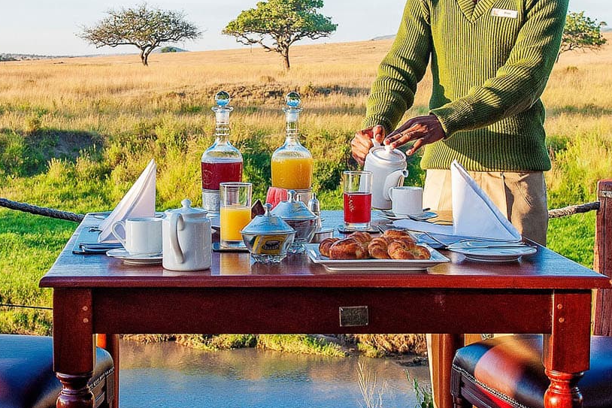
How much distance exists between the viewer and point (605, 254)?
2950mm

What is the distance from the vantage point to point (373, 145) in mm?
2549

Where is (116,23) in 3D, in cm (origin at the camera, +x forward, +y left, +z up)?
(3214, 622, 591)

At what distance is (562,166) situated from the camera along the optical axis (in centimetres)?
1336

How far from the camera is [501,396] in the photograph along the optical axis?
2.08 metres

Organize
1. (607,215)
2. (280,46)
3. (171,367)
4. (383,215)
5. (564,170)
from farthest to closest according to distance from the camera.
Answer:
1. (280,46)
2. (564,170)
3. (171,367)
4. (607,215)
5. (383,215)

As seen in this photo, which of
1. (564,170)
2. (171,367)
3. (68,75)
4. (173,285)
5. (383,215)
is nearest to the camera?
(173,285)

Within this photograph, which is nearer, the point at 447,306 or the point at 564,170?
the point at 447,306

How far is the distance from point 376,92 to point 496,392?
1132mm

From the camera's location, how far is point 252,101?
19.5 m

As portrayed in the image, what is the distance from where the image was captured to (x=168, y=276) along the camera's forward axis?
173 cm

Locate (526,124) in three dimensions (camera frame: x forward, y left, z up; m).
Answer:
(2.81, -0.63, 0.23)

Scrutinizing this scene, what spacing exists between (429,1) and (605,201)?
0.79 metres

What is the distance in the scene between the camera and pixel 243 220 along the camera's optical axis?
79.8 inches

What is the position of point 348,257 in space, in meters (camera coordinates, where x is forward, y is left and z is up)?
(1.83, -0.08, -0.10)

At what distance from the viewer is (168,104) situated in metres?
18.9

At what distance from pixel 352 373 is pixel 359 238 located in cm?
629

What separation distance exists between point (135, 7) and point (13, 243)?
21039 millimetres

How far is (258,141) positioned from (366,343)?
21.4ft

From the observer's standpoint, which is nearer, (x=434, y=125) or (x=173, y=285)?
(x=173, y=285)

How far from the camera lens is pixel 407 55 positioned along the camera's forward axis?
299cm

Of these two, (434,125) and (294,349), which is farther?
(294,349)

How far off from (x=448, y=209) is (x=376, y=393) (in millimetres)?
5062
